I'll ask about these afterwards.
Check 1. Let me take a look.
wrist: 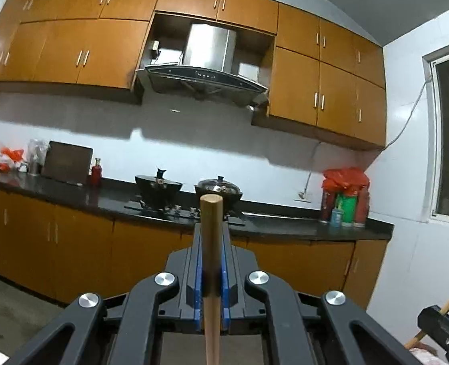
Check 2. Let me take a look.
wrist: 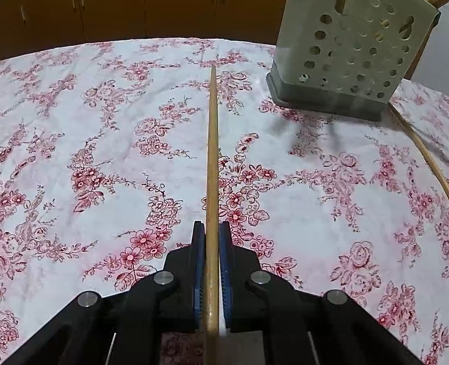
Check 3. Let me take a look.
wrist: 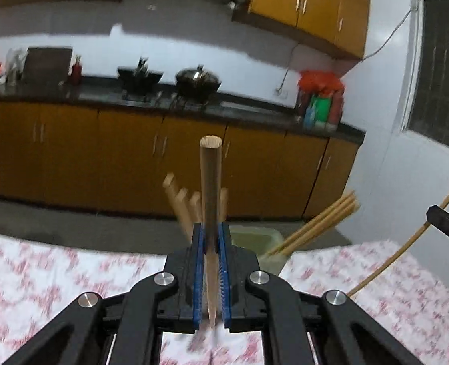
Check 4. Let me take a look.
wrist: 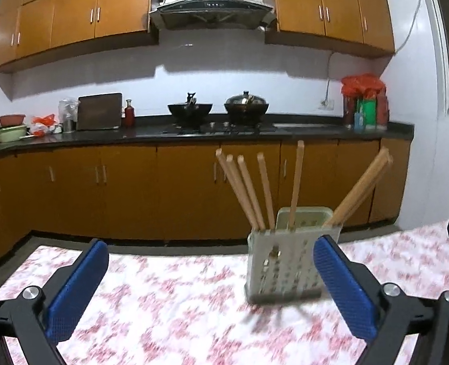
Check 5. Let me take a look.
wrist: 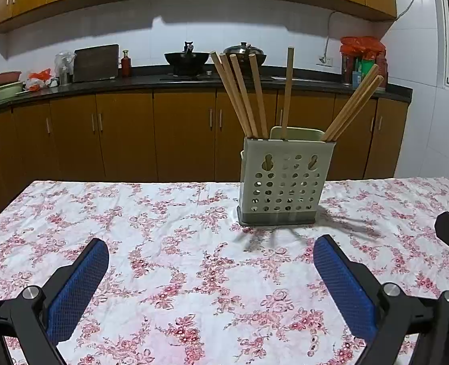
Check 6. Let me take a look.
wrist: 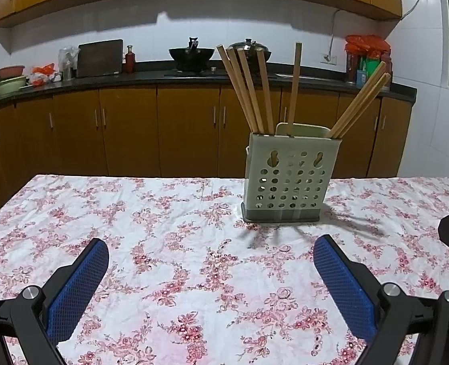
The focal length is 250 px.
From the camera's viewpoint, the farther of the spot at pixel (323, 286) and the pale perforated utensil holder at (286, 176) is the pale perforated utensil holder at (286, 176).
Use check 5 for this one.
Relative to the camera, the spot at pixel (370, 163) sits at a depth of 1.7 m.
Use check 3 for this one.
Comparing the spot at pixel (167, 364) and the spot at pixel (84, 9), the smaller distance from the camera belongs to the spot at pixel (167, 364).
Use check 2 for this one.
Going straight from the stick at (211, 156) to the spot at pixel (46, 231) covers 0.1 m.
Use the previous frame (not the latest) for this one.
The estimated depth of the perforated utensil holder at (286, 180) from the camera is 0.4 m.
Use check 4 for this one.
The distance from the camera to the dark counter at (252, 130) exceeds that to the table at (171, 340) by 1.3 m.
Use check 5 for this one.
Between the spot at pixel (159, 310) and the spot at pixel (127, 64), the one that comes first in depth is the spot at pixel (159, 310).
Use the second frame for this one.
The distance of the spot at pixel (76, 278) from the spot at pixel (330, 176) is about 0.2 m.
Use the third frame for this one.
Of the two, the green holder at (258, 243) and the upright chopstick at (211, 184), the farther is the green holder.
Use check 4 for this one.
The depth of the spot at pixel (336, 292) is 0.1 m.
